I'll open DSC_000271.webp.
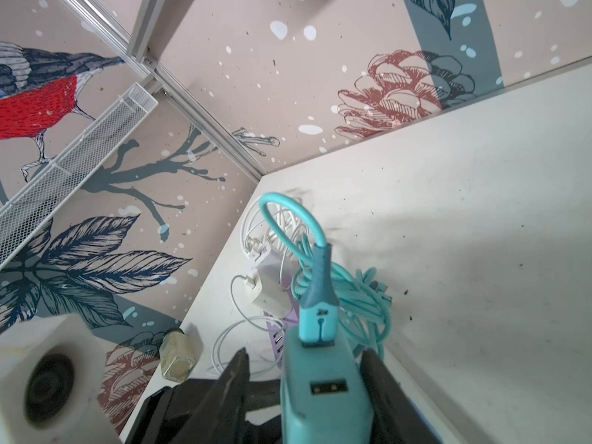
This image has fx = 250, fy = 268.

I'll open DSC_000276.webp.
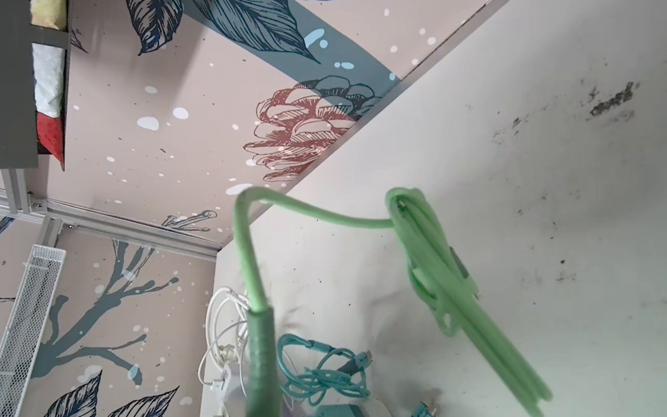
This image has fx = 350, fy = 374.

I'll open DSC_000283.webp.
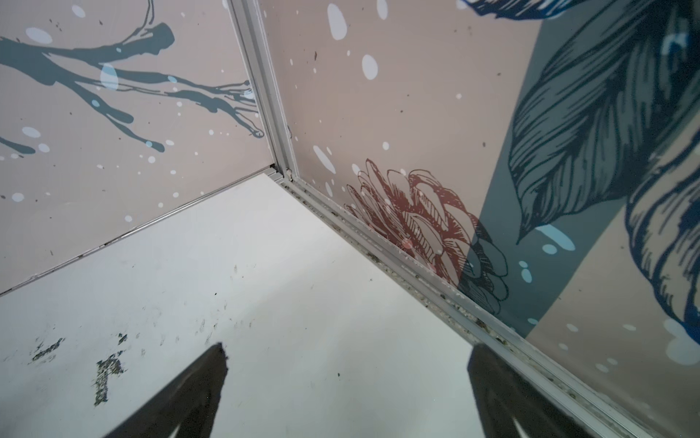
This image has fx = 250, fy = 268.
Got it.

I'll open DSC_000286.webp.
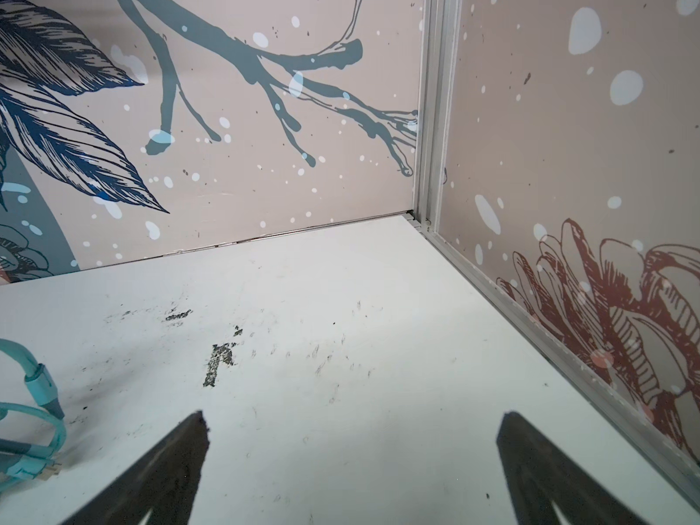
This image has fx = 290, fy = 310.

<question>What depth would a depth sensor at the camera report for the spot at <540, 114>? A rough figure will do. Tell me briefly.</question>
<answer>About 30 cm from the camera.</answer>
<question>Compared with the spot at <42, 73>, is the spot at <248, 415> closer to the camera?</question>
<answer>yes</answer>
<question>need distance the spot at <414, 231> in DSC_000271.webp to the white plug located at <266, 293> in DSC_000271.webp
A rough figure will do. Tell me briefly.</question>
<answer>Approximately 20 cm.</answer>
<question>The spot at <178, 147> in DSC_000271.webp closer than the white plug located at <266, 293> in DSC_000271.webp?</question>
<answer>no</answer>
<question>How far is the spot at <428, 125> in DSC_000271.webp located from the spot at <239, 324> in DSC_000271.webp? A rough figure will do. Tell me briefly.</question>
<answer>Just about 46 cm.</answer>
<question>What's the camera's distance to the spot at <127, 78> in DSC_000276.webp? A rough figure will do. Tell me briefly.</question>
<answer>Looks like 47 cm.</answer>
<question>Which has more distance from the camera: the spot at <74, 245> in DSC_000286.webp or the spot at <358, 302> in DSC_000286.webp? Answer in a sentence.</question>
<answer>I'd go with the spot at <74, 245> in DSC_000286.webp.</answer>
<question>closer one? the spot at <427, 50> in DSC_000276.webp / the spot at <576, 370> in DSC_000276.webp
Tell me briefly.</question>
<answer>Going with the spot at <576, 370> in DSC_000276.webp.</answer>
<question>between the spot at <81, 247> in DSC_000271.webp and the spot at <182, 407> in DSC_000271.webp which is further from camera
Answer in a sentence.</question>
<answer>The farther one is the spot at <81, 247> in DSC_000271.webp.</answer>
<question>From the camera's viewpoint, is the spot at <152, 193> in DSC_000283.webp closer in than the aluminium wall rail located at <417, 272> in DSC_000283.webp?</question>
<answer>no</answer>
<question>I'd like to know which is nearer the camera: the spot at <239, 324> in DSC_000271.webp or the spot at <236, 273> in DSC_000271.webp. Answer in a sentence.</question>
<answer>The spot at <239, 324> in DSC_000271.webp is nearer.</answer>
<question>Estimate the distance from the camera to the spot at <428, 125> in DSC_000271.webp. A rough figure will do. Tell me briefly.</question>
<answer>40 cm, roughly.</answer>
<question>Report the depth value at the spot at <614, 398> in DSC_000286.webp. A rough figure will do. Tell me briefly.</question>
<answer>Somewhere near 27 cm.</answer>
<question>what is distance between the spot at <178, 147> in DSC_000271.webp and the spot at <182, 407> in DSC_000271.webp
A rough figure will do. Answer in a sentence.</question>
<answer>It comes to 68 cm.</answer>
